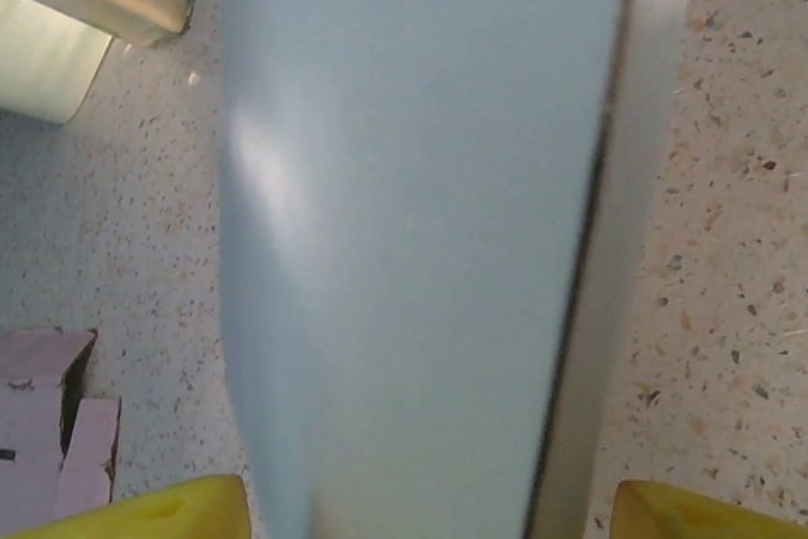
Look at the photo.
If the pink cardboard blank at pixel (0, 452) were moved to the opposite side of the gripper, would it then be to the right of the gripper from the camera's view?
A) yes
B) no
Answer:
A
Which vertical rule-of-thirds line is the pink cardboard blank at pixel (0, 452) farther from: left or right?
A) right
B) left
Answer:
A
